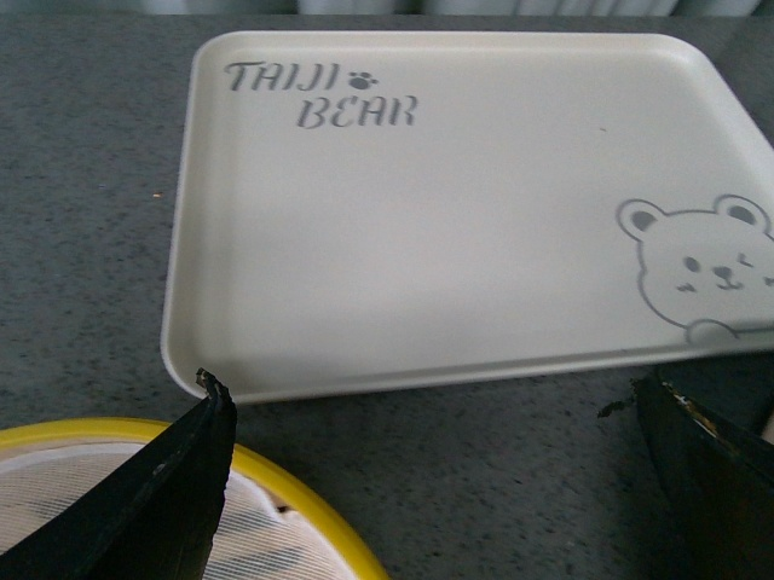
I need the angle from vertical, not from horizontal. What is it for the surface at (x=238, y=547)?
roughly 67°
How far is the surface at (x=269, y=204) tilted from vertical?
roughly 88°
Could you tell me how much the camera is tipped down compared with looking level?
roughly 56°
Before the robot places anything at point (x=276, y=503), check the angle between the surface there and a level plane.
roughly 76°
